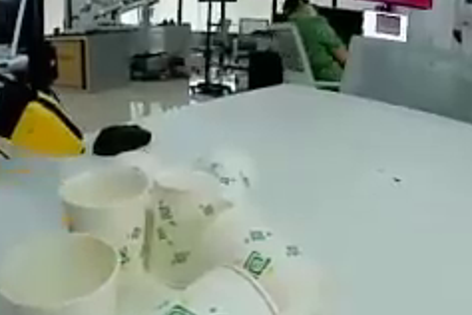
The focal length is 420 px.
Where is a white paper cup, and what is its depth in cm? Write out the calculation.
Pixel: (241, 240)
Opposite edges: (210, 225), (318, 310)
Span in pixels = √((318 − 210)² + (310 − 225)²) = 137 px
Physical span ≈ 10.0 cm
Depth = focal length × physical span / span in pixels = 420 × 10.0 / 137 = 30.7 cm
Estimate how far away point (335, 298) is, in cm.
33.8
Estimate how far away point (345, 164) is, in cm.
63.0
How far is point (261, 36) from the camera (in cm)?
431.1
